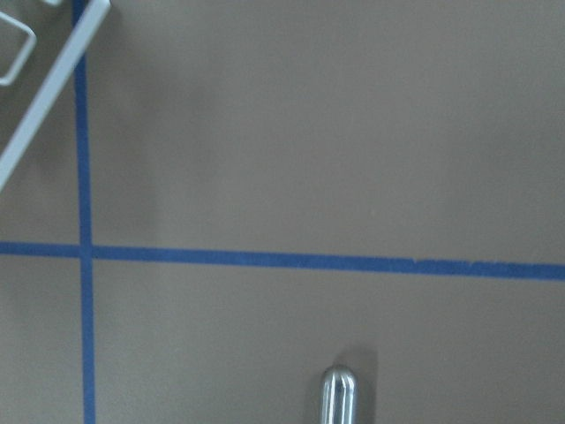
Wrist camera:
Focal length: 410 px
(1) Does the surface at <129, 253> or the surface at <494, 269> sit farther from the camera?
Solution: surface at <129, 253>
